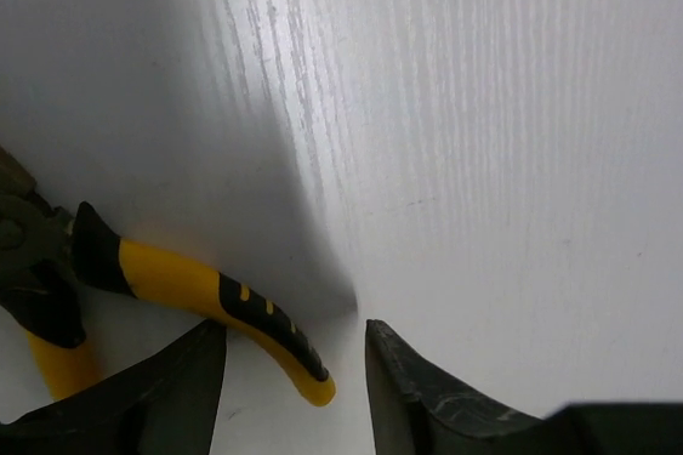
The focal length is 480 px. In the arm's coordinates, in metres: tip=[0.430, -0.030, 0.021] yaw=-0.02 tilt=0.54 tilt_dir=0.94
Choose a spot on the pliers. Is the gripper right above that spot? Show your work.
Pliers: pixel (40, 249)
Spot straight below the gripper: (292, 328)
Gap right in the picture ≈ -0.064 m
Gap up in the picture ≈ 0.036 m
Picture right, in the arm's axes = (cos(yaw), sin(yaw)) = (cos(-0.02), sin(-0.02)) = (1.000, -0.020)
Picture up, in the arm's axes = (-sin(yaw), cos(yaw)) = (0.020, 1.000)
Move = gap right × picture right + gap up × picture up = -0.064 × (1.000, -0.020) + 0.036 × (0.020, 1.000) = (-0.063, 0.037) m
Target = tip + move = (0.430, -0.030) + (-0.063, 0.037) = (0.367, 0.007) m
Length of the move = √((-0.063)² + 0.037²) = 0.073 m
Lined up (within 0.02 m)? 0.073 ≥ 0.02, so no
